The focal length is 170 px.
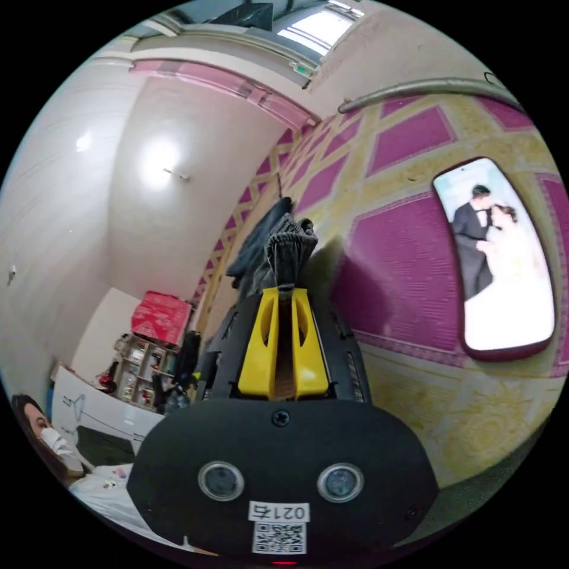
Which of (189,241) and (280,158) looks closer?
(280,158)

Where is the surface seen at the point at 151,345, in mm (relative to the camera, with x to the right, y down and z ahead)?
(-2514, 1066, 2455)

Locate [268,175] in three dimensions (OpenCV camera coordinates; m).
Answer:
(-0.181, -1.268, 1.604)

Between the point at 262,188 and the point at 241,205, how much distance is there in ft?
1.113

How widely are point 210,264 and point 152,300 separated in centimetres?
154.0

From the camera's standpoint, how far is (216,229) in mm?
2068

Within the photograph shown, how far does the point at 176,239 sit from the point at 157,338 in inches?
67.19

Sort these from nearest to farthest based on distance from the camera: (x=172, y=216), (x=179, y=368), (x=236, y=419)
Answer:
(x=236, y=419)
(x=179, y=368)
(x=172, y=216)

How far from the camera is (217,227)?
2057mm

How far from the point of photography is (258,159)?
1.507 meters

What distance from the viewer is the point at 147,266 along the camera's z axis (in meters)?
2.303

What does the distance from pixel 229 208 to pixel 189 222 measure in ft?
1.987

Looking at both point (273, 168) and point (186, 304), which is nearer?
point (273, 168)

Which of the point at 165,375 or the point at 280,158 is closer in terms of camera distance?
the point at 280,158

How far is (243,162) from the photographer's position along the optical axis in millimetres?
1509

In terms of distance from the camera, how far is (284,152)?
1.429 metres

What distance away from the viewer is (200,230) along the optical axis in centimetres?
205.3

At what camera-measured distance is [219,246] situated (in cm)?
227.0

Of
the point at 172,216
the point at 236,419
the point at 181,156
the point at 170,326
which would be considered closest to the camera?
the point at 236,419

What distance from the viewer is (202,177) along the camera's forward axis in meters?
1.564

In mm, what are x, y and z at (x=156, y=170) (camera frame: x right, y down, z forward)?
(-1556, -1437, 1358)

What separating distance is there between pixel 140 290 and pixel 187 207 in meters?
2.165

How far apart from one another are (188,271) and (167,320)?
3.372 ft
